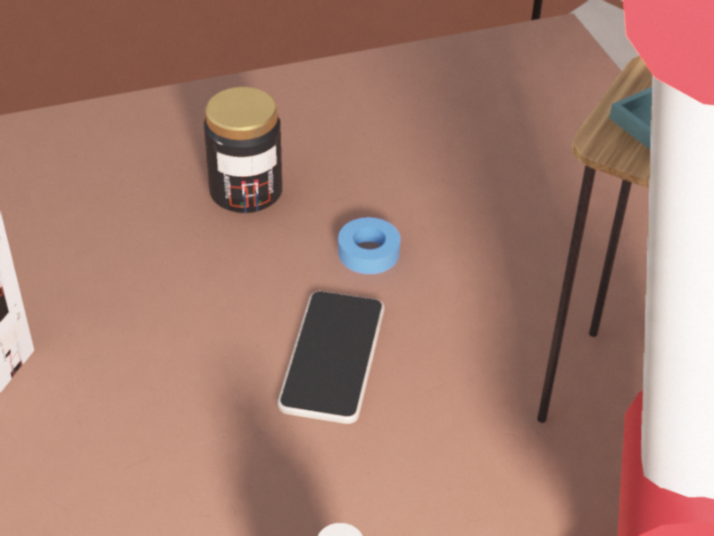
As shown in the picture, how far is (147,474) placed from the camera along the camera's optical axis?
1.018 metres

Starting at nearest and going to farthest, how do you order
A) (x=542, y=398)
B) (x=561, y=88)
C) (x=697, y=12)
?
(x=697, y=12) < (x=542, y=398) < (x=561, y=88)

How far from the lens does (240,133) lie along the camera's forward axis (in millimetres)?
1177

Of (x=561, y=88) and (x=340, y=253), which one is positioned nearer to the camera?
(x=340, y=253)

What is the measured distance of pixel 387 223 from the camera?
47.88 inches

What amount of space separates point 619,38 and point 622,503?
3.889 ft

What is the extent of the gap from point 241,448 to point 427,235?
31.6 centimetres

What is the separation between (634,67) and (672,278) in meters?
0.337

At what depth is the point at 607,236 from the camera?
4.059ft

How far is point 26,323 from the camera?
1.086 metres

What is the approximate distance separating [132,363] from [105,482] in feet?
0.427

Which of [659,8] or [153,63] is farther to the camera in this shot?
[153,63]

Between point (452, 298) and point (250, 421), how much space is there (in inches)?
9.29

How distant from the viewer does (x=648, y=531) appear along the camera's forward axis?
2.414 feet

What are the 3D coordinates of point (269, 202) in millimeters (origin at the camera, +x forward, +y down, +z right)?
(1248, -66, -88)

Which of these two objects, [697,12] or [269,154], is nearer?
[697,12]

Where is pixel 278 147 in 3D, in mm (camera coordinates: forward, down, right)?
(1216, -118, -78)

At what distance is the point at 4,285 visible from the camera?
103.5 cm

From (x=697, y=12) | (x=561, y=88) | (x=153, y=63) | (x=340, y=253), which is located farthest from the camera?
(x=153, y=63)

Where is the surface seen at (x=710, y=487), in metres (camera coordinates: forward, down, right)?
(0.724, 0.128, 0.207)

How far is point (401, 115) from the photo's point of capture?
1.373 meters

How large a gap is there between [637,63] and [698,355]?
343 mm

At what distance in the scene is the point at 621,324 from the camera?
3.774 feet
